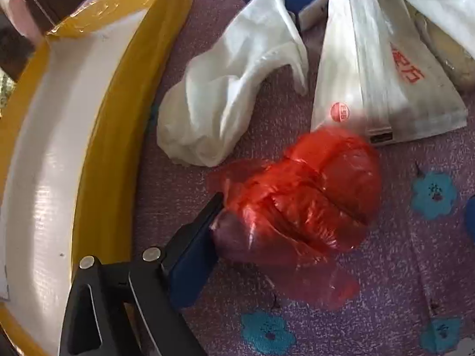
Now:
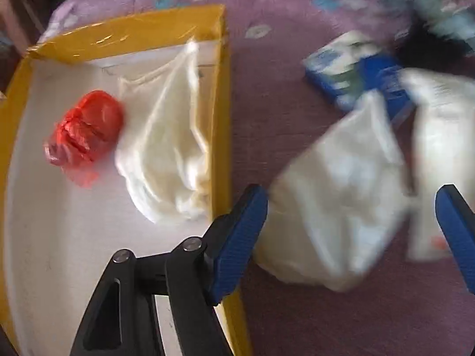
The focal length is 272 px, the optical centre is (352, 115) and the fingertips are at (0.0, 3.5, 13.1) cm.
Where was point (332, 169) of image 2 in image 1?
[228, 47]
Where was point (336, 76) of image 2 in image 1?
out of view
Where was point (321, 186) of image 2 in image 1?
[215, 62]
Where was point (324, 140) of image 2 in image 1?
[228, 27]
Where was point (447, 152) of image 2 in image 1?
[335, 6]
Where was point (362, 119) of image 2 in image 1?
[259, 2]
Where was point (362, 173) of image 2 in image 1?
[253, 47]
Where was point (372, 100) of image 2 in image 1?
out of view
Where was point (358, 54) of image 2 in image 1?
out of view
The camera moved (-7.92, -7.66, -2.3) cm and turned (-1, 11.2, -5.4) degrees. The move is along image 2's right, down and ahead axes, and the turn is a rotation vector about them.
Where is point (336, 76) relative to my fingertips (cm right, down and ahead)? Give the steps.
In image 1: out of view, so can't triangulate
Depth ≈ 17.7 cm
Right of the camera = (x − centre x) × depth / focal length = (336 − 352) × 17.7 / 272 = -1.0 cm
Down from the camera = (y − centre y) × depth / focal length = (76 − 115) × 17.7 / 272 = -2.5 cm
Offset = (right, down, depth) − fingertips = (-1.0, -2.5, 17.7) − (0.0, 3.5, 13.1) = (-1.0, -6.0, 4.6) cm
Is that point where the fingertips would close? no
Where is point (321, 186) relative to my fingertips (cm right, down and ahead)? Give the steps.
In image 1: (215, 62)
Lens distortion: too large to triangulate
Depth ≈ 13.8 cm
Right of the camera = (x − centre x) × depth / focal length = (321 − 352) × 13.8 / 272 = -1.6 cm
Down from the camera = (y − centre y) × depth / focal length = (186 − 115) × 13.8 / 272 = 3.6 cm
Offset = (right, down, depth) − fingertips = (-1.6, 3.6, 13.8) − (0.0, 3.5, 13.1) = (-1.6, 0.1, 0.7) cm
Is that point where the fingertips would close? maybe
